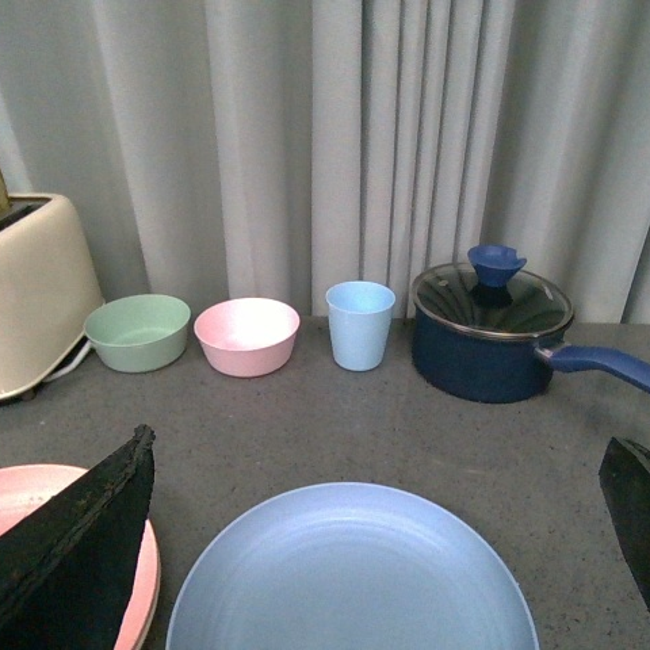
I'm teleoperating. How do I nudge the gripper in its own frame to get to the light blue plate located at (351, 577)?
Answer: 0.7 centimetres to the right, 27.1 centimetres down and 16.6 centimetres forward
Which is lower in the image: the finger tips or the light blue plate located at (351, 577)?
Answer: The light blue plate located at (351, 577)
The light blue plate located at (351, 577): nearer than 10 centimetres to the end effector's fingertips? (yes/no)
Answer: No
